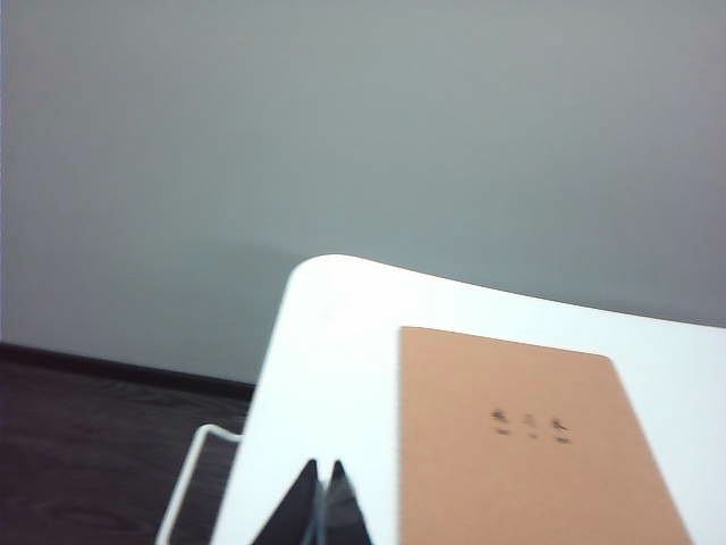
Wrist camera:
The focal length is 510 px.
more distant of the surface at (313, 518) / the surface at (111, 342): the surface at (111, 342)
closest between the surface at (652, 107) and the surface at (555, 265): the surface at (652, 107)
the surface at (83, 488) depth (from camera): 37.7 inches
